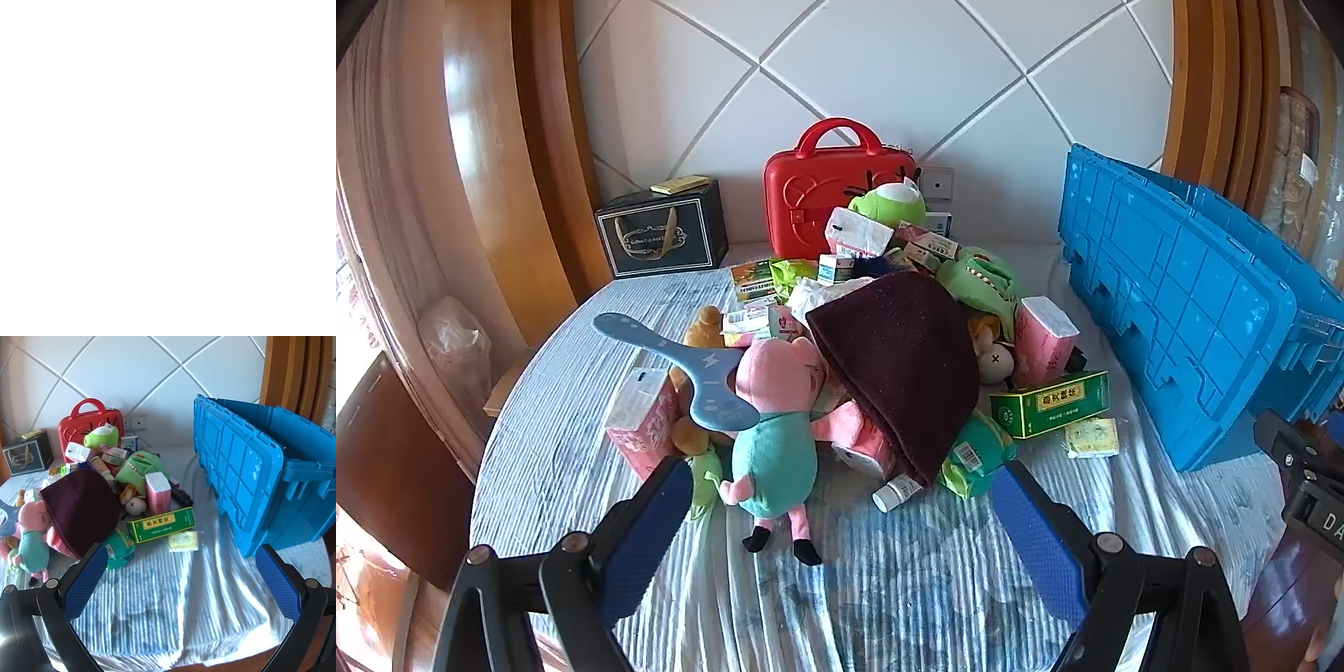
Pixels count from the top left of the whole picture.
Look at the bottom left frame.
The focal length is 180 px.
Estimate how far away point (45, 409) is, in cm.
63.0
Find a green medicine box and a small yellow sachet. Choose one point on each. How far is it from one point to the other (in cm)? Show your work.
Green medicine box: pixel (162, 525), depth ≈ 43.7 cm
Small yellow sachet: pixel (184, 541), depth ≈ 43.4 cm
Offset across the image ≈ 6.7 cm
Depth offset = 43.7 - 43.4 = 0.3 cm
Distance = √(offset across the image² + depth offset²) = √(6.7² + 0.3²) = 6.7 cm
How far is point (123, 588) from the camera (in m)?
0.341
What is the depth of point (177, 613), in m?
0.305
